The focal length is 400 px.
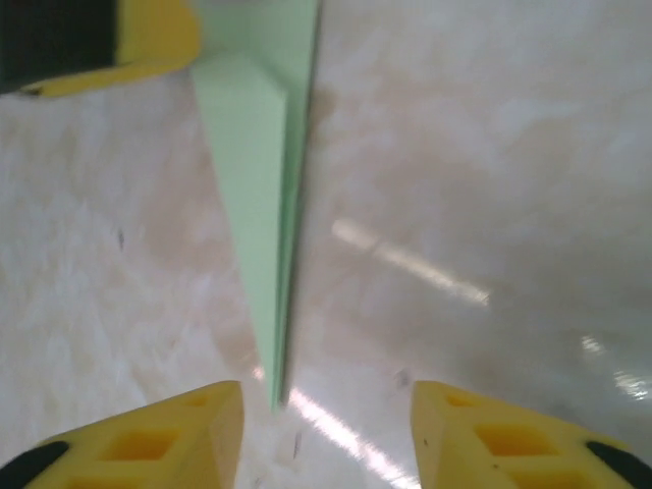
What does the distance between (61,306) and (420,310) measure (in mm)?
218

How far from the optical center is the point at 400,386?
15.1cm

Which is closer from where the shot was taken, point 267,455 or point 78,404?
point 267,455

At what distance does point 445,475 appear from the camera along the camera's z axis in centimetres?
7.2

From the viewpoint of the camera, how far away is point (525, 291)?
0.453 feet

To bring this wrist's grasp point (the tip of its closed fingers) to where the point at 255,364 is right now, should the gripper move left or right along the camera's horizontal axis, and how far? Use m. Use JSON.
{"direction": "left", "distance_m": 0.032}

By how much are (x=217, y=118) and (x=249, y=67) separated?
0.101ft

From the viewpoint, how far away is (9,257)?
0.275 m

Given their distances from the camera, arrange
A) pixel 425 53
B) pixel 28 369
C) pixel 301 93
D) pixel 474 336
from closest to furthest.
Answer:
pixel 474 336 < pixel 425 53 < pixel 301 93 < pixel 28 369

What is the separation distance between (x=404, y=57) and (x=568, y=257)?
0.340ft

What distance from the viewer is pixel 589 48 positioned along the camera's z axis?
140 mm

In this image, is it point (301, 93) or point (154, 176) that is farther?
point (154, 176)

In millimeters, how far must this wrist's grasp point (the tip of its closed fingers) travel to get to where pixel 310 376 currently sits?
76

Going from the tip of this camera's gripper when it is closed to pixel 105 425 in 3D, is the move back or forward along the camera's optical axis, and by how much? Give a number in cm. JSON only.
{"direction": "back", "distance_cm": 2.4}

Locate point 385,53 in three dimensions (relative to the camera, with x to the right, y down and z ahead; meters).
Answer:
(0.026, -0.085, 0.174)

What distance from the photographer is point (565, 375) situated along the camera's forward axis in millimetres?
130

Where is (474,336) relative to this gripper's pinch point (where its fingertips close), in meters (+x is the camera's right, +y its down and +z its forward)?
(0.052, -0.004, 0.050)

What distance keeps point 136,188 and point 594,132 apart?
0.731ft

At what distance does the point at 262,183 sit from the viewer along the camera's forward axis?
19.2 centimetres

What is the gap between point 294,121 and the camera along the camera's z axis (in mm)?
189

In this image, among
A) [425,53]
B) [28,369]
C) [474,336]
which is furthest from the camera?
[28,369]

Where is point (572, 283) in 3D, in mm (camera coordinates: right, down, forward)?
(82, 12, 133)

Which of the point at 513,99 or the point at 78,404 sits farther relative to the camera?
the point at 78,404

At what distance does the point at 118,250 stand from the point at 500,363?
205mm

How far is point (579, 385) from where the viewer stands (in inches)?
5.02

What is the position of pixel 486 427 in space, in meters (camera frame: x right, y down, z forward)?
(0.028, 0.031, 0.069)
